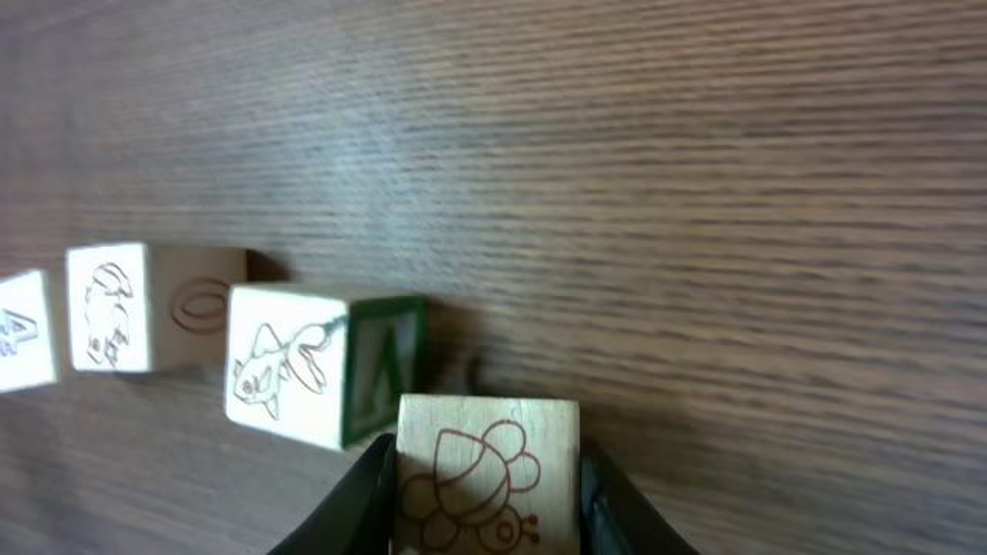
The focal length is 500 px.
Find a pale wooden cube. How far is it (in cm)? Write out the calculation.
Location: (488, 449)
Endpoints: (399, 473), (577, 479)
Size in the image = sqrt((577 - 399)^2 + (479 - 473)^2) = 178 px
Actual size: about 2.9 cm
Distance = focal length * actual size / size in the image = 500 * 2.9 / 178 = 8.1 cm
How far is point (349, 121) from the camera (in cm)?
12.8
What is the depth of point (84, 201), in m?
0.17
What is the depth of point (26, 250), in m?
0.18
